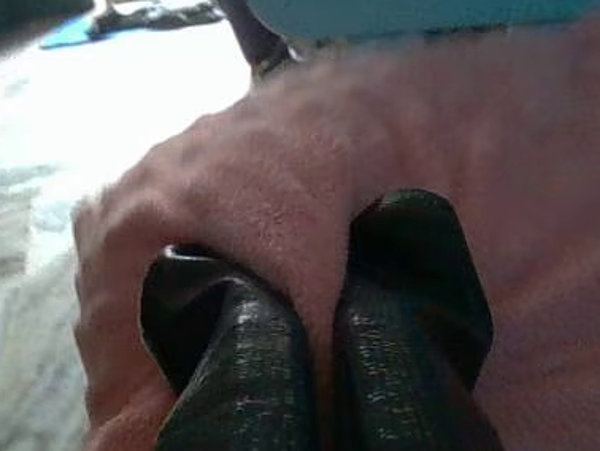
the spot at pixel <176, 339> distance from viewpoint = 86 mm.
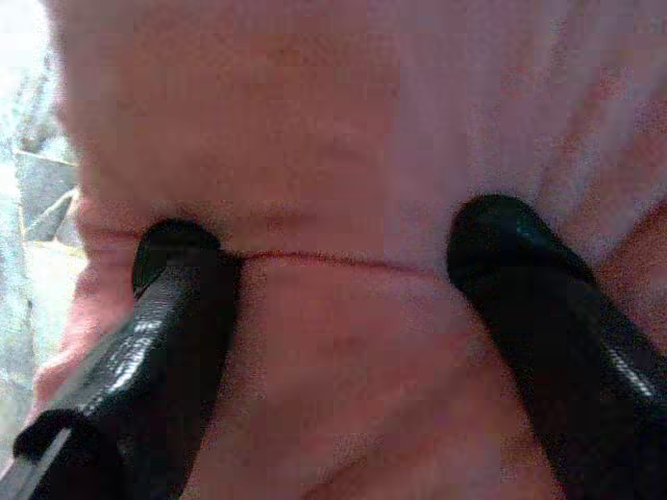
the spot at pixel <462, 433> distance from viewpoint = 86 mm.
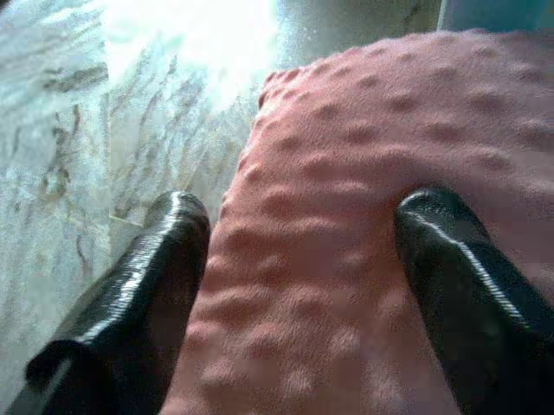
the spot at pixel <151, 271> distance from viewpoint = 63 mm.
